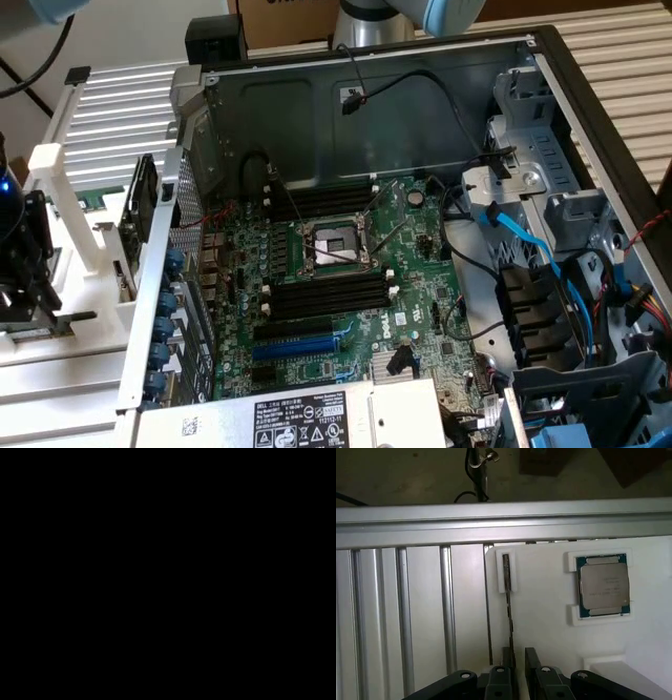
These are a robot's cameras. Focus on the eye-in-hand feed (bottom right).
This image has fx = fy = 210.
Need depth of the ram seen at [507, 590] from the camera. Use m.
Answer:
approximately 0.165 m
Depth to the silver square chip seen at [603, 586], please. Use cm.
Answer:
approximately 17.7 cm
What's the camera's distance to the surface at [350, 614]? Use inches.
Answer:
approximately 7.2 in
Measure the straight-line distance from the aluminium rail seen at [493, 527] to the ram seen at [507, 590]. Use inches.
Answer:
approximately 2.5 in
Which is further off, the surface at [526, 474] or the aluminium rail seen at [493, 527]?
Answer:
the surface at [526, 474]
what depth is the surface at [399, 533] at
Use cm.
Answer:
approximately 18.6 cm
